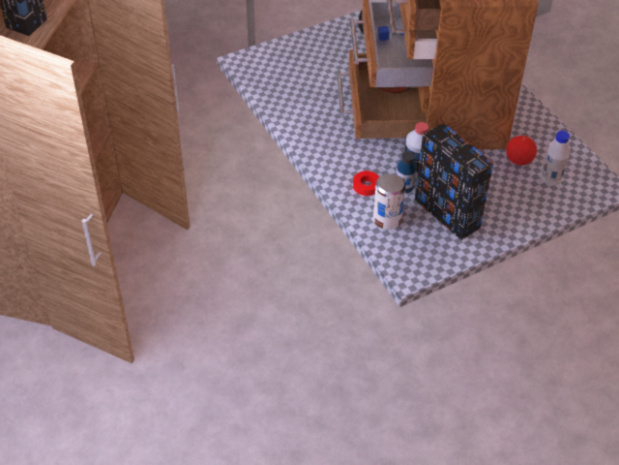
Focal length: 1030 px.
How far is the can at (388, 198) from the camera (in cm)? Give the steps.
Physical span ≈ 13.1 cm
Opposite edges: (385, 229), (392, 174)
Apparent span = sqrt((392 - 385)^2 + (229 - 174)^2) = 55 px
Distance from the camera = focal length * physical span / apparent span = 1030 * 13.1 / 55 = 245.3 cm
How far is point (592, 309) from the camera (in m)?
3.08
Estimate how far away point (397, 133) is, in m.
2.53
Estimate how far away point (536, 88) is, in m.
3.75
